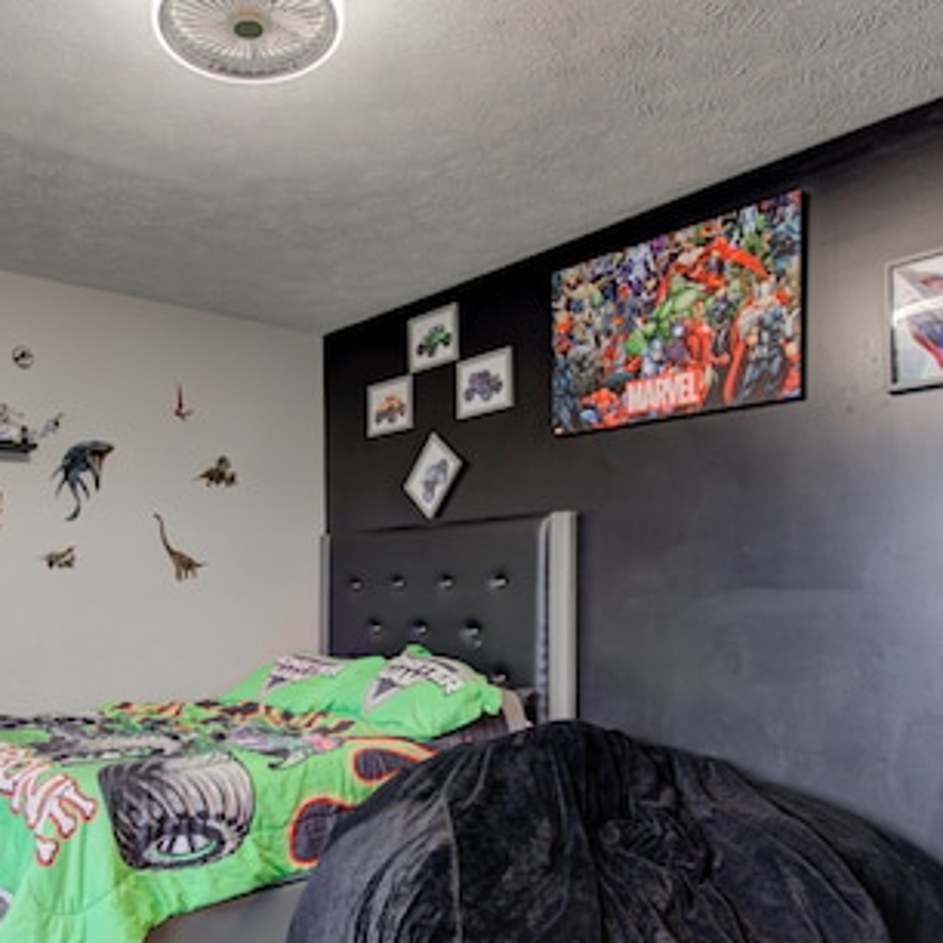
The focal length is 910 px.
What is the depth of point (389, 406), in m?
4.29
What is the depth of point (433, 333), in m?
4.05
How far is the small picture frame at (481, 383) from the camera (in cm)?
380.5
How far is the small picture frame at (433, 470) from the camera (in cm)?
404.3
